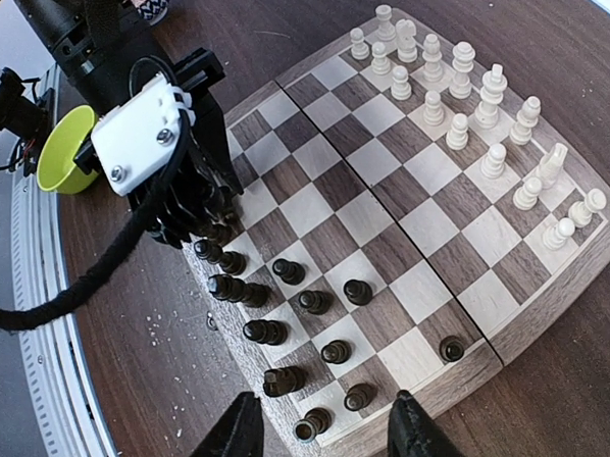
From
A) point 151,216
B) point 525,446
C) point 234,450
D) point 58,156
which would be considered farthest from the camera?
point 58,156

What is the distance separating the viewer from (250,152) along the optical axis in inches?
10.76

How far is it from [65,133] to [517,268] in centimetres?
50.2

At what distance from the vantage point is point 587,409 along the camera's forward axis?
16.0 cm

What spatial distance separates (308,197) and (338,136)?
0.173ft

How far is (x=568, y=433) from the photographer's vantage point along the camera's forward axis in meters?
0.160

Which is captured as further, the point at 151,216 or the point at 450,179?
the point at 450,179

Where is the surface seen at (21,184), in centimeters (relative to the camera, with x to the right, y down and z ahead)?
(-46.7, -7.0, 43.7)

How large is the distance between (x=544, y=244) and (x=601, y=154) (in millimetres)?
118

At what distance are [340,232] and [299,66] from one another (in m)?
0.161

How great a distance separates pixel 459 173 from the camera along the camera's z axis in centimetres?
21.6

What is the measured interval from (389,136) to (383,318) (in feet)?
0.420

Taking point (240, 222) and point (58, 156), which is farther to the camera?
point (58, 156)

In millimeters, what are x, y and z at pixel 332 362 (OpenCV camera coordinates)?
(15, 76, 187)

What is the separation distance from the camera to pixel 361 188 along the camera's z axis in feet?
0.767

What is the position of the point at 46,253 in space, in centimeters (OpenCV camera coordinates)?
(-33.4, 3.4, 36.1)

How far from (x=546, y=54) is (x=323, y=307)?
310 mm

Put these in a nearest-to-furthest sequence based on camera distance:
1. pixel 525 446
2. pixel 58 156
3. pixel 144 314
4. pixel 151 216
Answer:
1. pixel 151 216
2. pixel 525 446
3. pixel 144 314
4. pixel 58 156

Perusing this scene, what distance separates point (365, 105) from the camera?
0.836 feet

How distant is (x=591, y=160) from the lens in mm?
209

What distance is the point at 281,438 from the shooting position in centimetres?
19.9

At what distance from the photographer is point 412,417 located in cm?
7.4

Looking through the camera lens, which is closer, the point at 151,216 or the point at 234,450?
the point at 234,450
